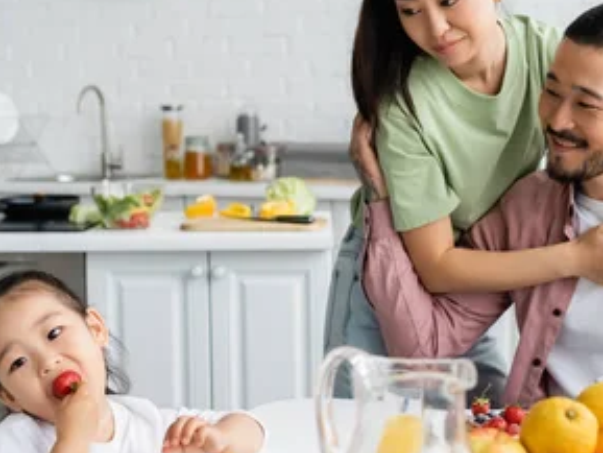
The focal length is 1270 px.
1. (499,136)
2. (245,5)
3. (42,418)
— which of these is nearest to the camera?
(42,418)

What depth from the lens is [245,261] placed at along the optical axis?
130 inches

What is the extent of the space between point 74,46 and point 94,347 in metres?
3.91

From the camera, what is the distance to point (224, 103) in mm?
5386

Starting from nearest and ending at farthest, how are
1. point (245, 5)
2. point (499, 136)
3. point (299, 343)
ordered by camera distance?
point (499, 136) → point (299, 343) → point (245, 5)

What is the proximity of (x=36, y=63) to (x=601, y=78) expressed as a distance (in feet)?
13.5

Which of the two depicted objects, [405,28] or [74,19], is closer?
[405,28]

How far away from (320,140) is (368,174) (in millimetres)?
3263

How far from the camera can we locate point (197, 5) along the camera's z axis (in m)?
5.39

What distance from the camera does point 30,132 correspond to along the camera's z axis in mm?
5432

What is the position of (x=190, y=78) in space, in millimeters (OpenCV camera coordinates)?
(-467, -626, 5418)

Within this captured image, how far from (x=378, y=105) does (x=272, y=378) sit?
1459 millimetres

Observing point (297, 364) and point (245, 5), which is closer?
point (297, 364)

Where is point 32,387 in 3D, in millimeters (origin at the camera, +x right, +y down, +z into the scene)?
(-359, 215, 1704)

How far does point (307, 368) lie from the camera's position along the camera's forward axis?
339 cm

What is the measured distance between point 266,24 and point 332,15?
284 mm

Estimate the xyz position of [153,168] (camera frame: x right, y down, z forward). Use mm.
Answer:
(-635, -250, 5488)

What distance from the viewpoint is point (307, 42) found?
17.4 ft

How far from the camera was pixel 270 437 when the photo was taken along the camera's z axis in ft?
5.62

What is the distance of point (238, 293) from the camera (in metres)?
3.33

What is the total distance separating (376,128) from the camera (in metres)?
2.04

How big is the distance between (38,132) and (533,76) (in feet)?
12.1
